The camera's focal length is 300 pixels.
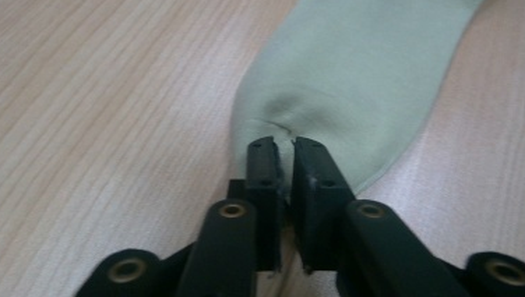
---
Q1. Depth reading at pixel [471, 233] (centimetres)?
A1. 10.6

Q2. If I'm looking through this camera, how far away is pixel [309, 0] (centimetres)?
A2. 14.7

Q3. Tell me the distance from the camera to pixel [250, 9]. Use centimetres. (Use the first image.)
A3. 15.0

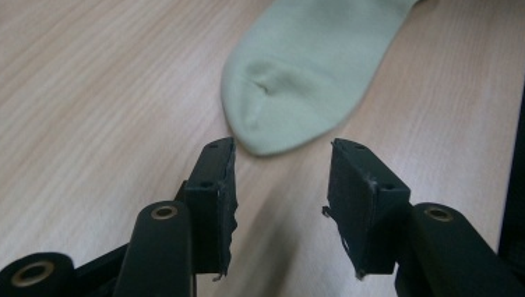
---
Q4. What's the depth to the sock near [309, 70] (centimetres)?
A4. 16.1

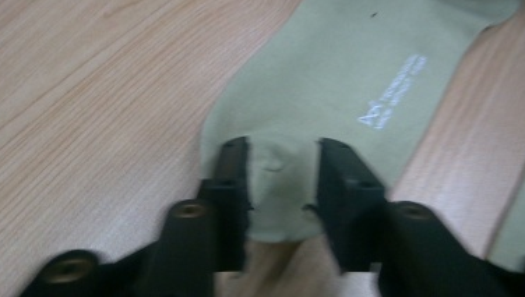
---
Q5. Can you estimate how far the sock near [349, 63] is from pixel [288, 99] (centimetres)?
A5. 3.5

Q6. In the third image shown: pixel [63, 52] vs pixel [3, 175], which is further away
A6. pixel [63, 52]

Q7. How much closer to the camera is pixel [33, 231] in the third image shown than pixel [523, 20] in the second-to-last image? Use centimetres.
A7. 9.4

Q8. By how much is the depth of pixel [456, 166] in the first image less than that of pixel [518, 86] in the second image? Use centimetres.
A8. 6.2

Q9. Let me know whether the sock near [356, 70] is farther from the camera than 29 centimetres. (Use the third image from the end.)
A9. no

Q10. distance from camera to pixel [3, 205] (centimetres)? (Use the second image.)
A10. 12.3

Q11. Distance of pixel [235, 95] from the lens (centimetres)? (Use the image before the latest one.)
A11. 14.8

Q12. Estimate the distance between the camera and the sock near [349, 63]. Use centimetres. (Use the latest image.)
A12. 14.2

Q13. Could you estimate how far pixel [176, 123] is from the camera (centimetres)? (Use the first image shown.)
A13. 12.5

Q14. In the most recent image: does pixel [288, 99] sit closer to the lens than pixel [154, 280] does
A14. no

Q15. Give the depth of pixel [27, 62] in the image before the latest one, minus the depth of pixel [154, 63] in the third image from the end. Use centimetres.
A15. 2.2

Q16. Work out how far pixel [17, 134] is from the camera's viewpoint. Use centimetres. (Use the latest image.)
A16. 12.8

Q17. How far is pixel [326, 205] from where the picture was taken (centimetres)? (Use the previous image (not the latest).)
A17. 13.3

